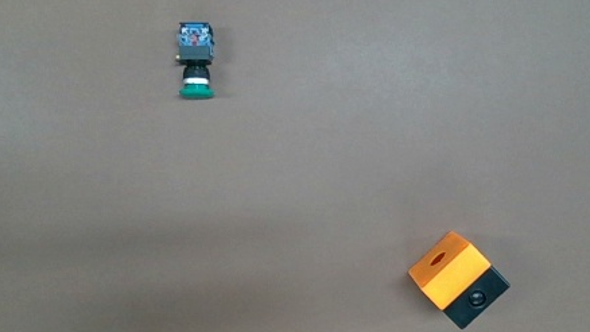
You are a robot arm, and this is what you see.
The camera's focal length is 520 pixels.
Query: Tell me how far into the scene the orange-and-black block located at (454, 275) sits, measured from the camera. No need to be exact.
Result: approx. 55 cm
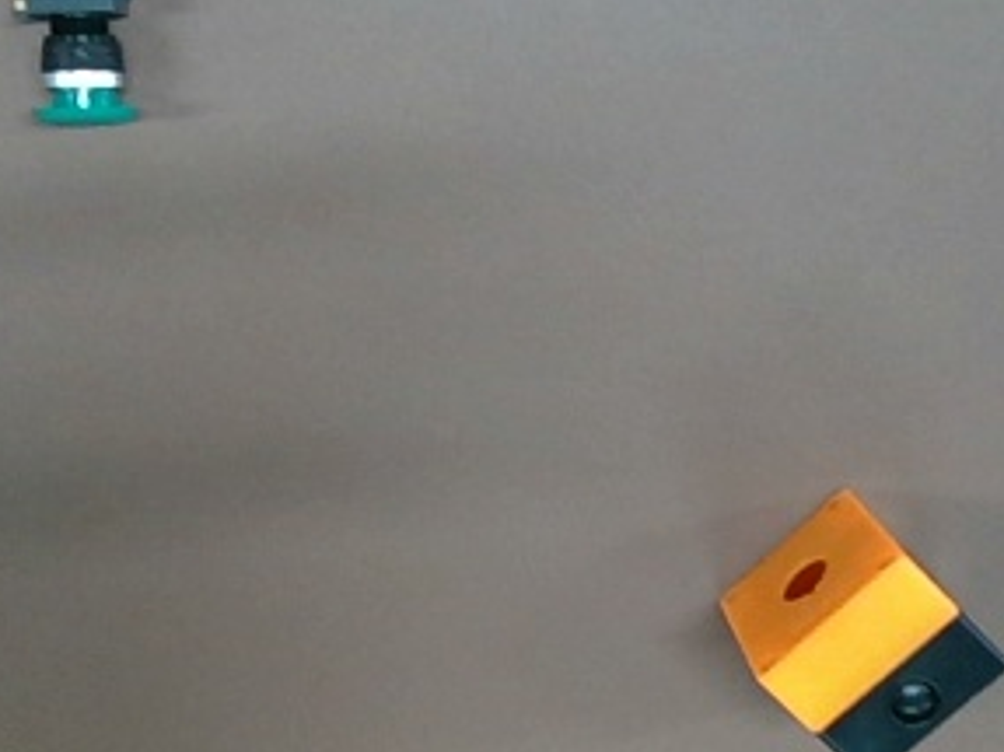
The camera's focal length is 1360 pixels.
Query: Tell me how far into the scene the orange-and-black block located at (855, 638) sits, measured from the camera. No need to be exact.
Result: approx. 50 cm
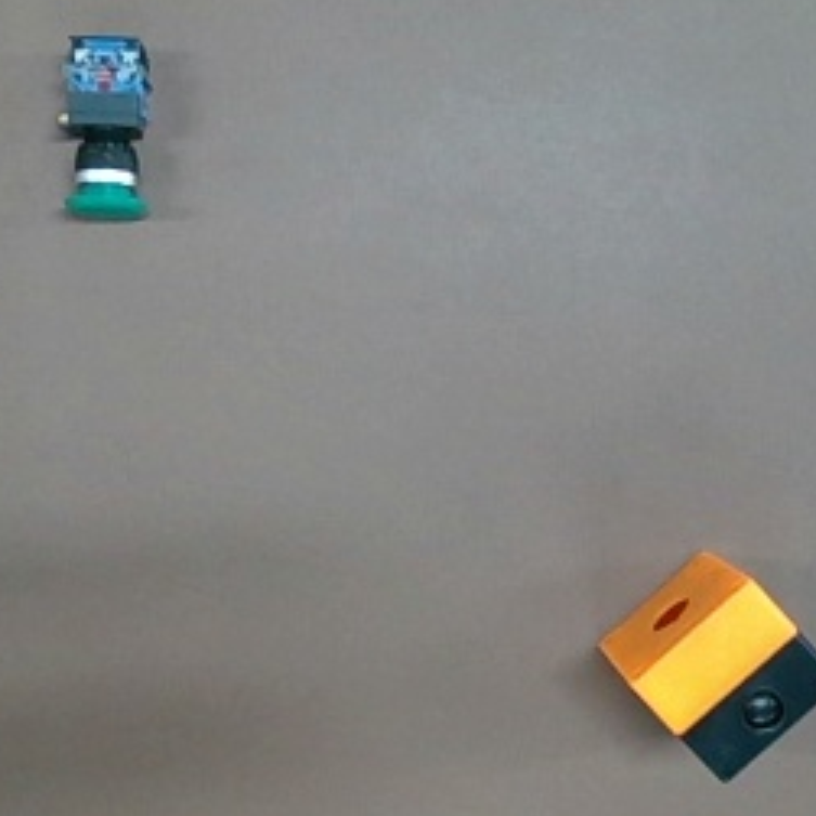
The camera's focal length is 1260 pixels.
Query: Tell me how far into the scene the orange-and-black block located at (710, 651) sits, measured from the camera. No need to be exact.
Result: approx. 56 cm
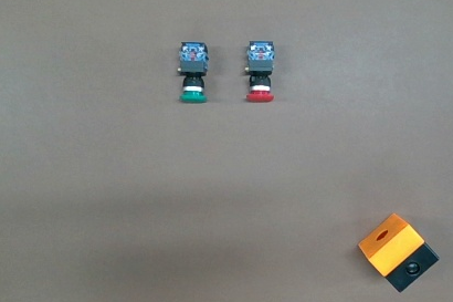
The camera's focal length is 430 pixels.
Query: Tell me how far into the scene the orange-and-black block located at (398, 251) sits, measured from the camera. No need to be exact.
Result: approx. 57 cm
